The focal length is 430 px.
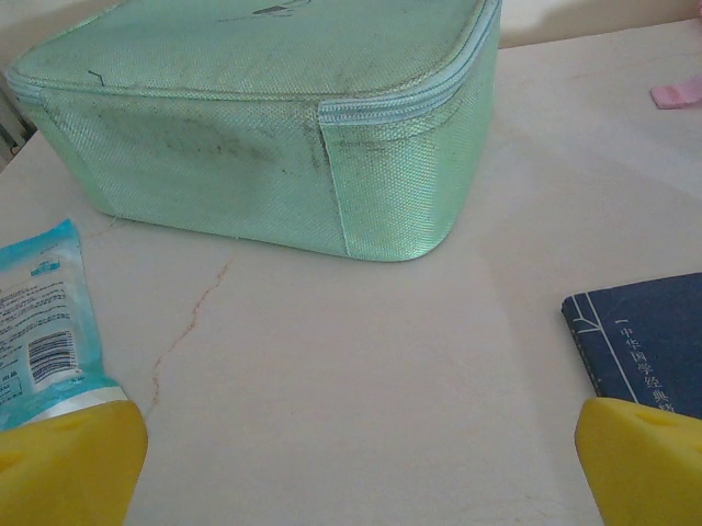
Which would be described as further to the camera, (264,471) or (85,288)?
(85,288)

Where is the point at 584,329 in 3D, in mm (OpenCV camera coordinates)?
(95, 27, 175)

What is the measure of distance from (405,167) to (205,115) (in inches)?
3.71

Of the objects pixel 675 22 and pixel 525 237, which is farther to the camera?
pixel 675 22

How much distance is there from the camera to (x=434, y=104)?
167mm

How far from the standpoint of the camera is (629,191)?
23.7 centimetres

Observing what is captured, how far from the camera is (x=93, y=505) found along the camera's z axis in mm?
78

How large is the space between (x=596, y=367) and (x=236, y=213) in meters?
0.182

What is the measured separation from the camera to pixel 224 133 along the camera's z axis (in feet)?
0.647

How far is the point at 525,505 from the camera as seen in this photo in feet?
0.464

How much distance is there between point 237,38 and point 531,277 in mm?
189

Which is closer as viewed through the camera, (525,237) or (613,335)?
(613,335)

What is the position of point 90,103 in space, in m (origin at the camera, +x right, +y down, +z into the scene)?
(-0.134, -0.082, 0.220)

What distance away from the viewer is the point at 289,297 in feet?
0.711

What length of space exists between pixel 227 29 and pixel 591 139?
23.0 cm

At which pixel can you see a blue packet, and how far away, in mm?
(40,329), 208 mm

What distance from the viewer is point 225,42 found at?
21.8 centimetres

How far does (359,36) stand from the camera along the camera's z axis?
0.201 meters
